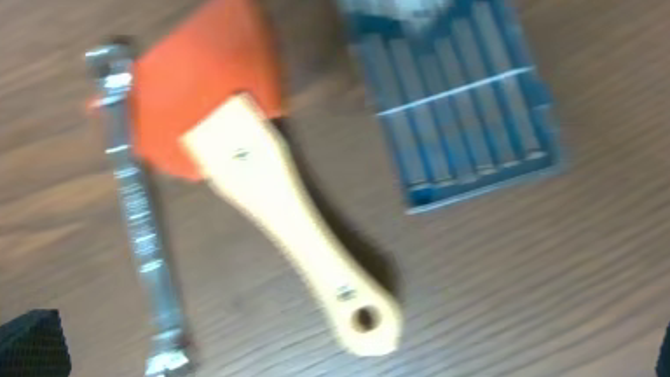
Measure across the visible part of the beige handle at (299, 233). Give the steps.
Physical size ≈ 12.8 cm
Endpoints: (211, 115), (388, 351)
Apparent size = √((388 − 211)² + (351 − 115)²) = 295 px
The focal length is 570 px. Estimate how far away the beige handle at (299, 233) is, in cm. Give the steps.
Distance from the camera = focal length × physical size / apparent size = 570 × 12.8 / 295 = 24.7 cm
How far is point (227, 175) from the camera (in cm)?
25.3
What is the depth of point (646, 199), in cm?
25.0
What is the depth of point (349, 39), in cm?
27.1
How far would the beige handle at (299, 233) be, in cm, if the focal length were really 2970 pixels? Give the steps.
Distance from the camera = focal length × physical size / apparent size = 2970 × 12.8 / 295 = 128.9 cm
